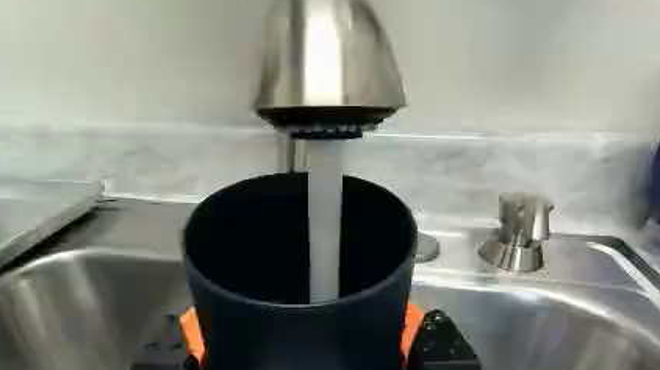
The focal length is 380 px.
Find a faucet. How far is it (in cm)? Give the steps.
Position in the image: (513, 249)
Opposite edges: (508, 271), (525, 194)
Apparent span = sqrt((525 - 508)**2 + (271 - 194)**2) = 79 px
Physical span ~ 6.7 cm
Distance from the camera = focal length * physical span / apparent span = 380 * 6.7 / 79 = 32.2 cm
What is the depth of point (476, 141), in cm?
38.2
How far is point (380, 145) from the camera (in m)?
0.40
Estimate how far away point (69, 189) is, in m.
0.46
